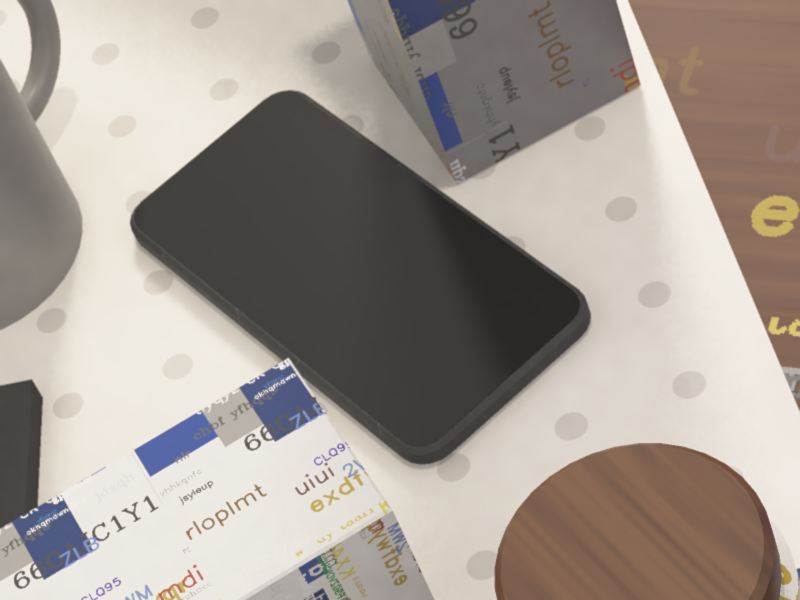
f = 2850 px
Along the viewing direction, how far away is the phone at pixel x=361, y=275 (millimetres)?
Answer: 884 millimetres
depth from camera for the spot at x=369, y=155
Measure in millimetres.
Answer: 914 millimetres
depth of the spot at x=589, y=476
Measure in millimetres.
Answer: 670 millimetres
For the spot at x=490, y=539 and the spot at x=39, y=51, whose distance to the camera is larger?
Answer: the spot at x=39, y=51
